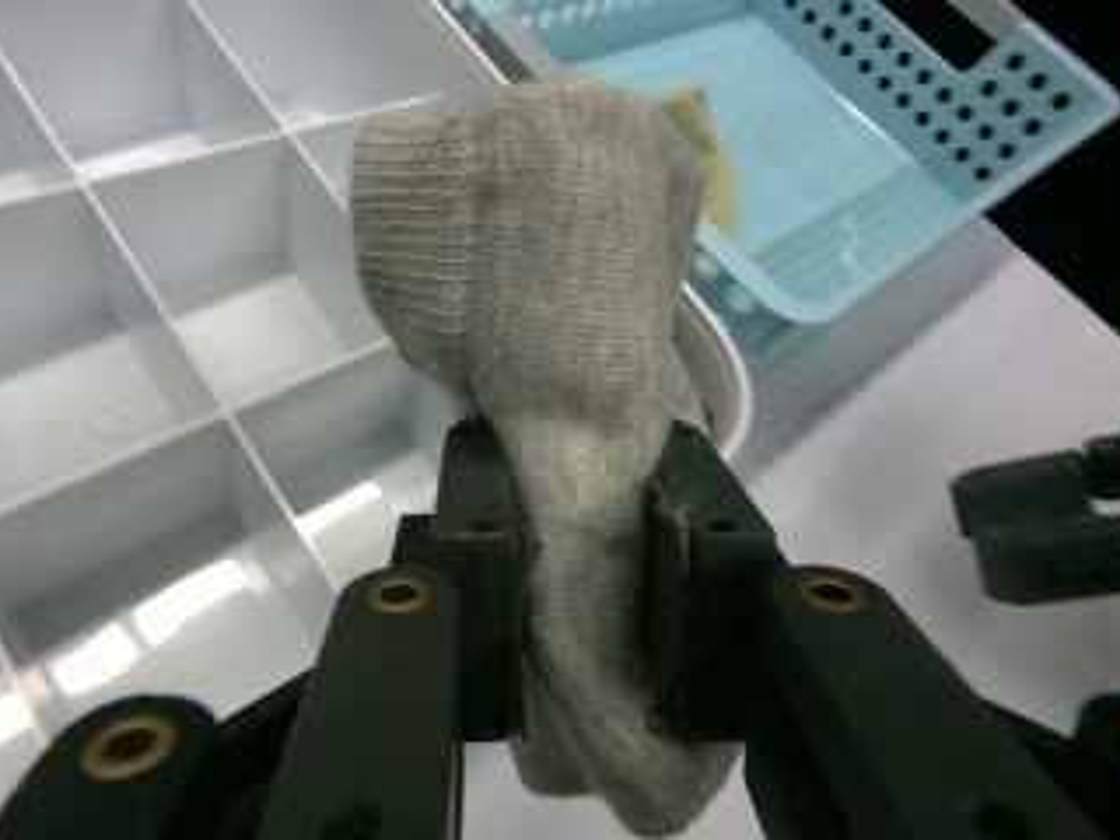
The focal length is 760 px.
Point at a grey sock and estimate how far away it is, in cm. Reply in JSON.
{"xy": [554, 330], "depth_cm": 8.4}
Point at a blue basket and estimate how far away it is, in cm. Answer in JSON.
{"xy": [1027, 120], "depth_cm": 37.2}
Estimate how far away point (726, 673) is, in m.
0.07
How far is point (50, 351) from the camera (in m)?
0.23
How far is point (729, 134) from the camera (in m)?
0.39
